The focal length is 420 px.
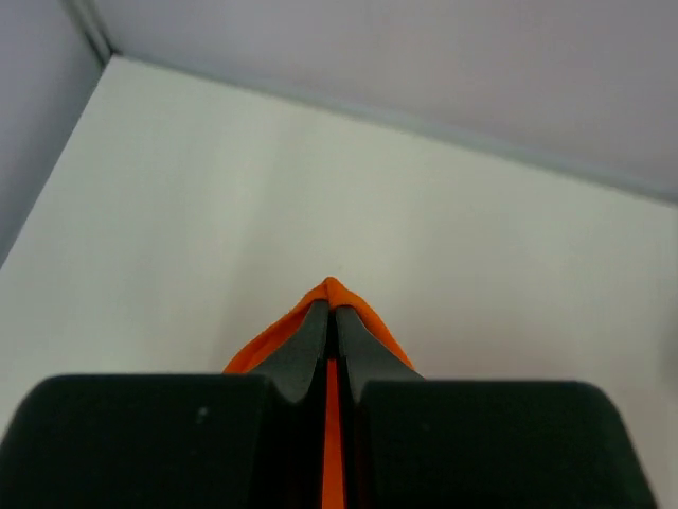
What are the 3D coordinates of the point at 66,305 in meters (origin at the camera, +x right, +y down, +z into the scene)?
(-0.335, 0.060, 0.503)

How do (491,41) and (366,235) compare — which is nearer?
(491,41)

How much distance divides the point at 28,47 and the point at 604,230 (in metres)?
0.85

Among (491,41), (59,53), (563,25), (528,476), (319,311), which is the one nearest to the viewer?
(528,476)

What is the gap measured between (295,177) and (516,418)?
1.954 feet

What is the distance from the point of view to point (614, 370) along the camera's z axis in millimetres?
581

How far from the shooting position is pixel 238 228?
1.868 ft

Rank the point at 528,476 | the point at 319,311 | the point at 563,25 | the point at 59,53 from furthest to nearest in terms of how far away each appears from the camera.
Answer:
the point at 59,53
the point at 563,25
the point at 319,311
the point at 528,476

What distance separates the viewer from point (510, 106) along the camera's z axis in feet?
1.86

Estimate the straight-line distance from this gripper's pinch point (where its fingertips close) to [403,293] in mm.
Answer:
434

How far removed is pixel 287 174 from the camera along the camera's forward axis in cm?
60.9

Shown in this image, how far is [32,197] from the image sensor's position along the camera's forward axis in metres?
0.58

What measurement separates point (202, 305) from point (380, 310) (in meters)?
0.23

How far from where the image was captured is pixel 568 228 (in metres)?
0.65

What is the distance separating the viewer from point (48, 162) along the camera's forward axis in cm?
59.1

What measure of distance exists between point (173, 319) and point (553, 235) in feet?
1.85

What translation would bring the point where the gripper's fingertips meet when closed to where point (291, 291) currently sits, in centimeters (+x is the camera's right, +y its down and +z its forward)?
(-6.0, 2.7, 40.1)

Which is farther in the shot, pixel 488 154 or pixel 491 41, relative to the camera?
pixel 488 154

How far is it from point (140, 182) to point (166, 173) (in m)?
0.04

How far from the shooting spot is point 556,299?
60.5 centimetres

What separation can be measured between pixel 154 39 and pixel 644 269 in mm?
811

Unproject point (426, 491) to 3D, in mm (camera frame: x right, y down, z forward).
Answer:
(6, 18, 31)

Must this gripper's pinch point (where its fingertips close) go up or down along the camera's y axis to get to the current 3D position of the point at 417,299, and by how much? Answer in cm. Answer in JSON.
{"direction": "down", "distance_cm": 4.0}

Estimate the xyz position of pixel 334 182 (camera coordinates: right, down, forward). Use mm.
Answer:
(-9, -109, 616)

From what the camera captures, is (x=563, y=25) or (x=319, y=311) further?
(x=563, y=25)

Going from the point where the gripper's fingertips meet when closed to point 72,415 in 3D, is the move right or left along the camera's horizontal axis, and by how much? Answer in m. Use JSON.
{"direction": "left", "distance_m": 0.018}

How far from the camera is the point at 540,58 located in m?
0.49
